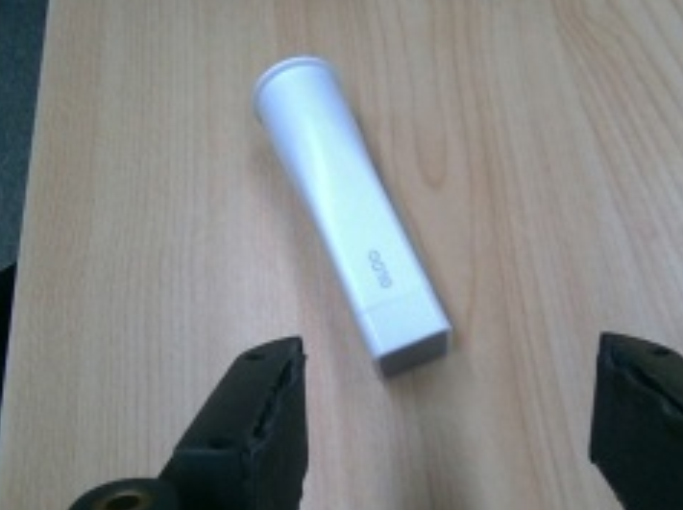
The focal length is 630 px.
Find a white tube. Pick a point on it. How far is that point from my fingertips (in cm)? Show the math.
Where the fingertips would meet: pixel (449, 373), depth ≈ 11.2 cm
White tube: pixel (358, 211), depth ≈ 15.4 cm
Ahead = object depth - fingertip depth = 15.4 - 11.2 = 4.2 cm
Right of the fingertips ≈ -1.9 cm
Down from the fingertips ≈ -3.7 cm
Distance = sqrt(ahead^2 + right^2 + down^2) = sqrt(4.2^2 + (-1.9)^2 + (-3.7)^2) = 5.9 cm
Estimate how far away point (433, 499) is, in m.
0.147
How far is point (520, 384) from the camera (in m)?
0.156
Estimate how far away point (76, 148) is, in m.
0.198
